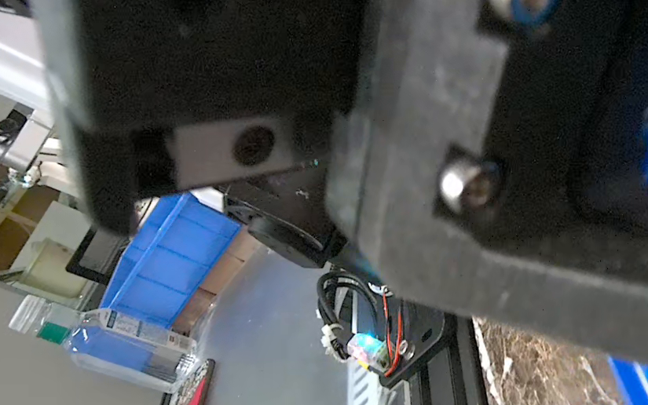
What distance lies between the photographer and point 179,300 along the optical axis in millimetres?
858

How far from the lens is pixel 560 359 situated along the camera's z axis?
256 millimetres

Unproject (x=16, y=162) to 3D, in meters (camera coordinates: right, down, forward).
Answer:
(-0.403, -0.051, 0.886)

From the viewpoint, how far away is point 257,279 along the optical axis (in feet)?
2.462

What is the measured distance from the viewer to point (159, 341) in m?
0.812

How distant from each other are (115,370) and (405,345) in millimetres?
554

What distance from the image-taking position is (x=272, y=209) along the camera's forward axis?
14.11 inches

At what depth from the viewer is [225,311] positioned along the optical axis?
0.803m

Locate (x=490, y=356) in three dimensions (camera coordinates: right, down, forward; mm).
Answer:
(100, 87, 304)

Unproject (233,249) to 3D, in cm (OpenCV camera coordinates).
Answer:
(-11.8, 6.3, 83.4)

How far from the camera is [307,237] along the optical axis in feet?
1.209

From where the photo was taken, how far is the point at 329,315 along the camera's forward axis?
0.457 m

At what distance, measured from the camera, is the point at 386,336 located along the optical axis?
0.388 metres
